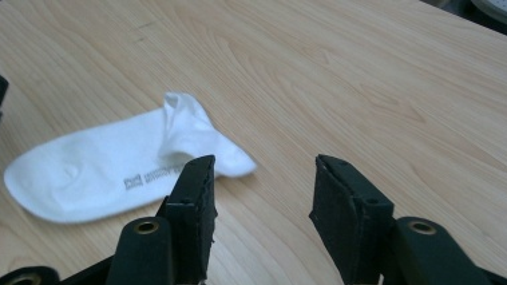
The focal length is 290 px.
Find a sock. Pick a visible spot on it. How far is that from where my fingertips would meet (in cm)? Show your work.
Where the fingertips would meet: pixel (263, 177), depth ≈ 11.2 cm
Sock: pixel (102, 170), depth ≈ 19.4 cm
Ahead = object depth − fingertip depth = 19.4 − 11.2 = 8.2 cm
Right of the fingertips ≈ -10.1 cm
Down from the fingertips ≈ 0.0 cm
Straight-line distance = √(ahead² + right² + down²) = √(8.2² + (-10.1)² + 0.0²) = 13.0 cm
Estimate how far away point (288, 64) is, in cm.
27.2
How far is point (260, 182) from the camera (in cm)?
19.8
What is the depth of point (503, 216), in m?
0.187
